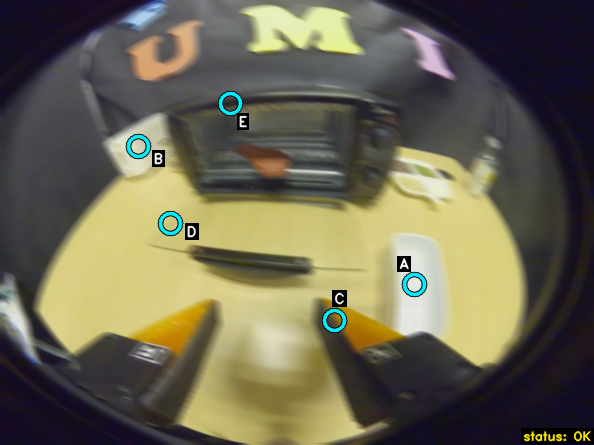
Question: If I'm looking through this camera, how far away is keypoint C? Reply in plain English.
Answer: The camera is separated from keypoint C by 111mm.

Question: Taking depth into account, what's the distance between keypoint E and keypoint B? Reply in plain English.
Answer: The vector from keypoint E to keypoint B has a length of 374mm.

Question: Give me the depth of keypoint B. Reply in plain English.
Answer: Judging by eye, keypoint B is 374mm from the camera.

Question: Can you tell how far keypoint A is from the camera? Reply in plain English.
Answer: From the viewpoint of this photo, keypoint A is 216mm away.

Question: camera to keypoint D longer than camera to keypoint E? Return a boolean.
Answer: True

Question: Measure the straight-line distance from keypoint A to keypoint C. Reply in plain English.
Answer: Between keypoint A and keypoint C, the distance is 170mm.

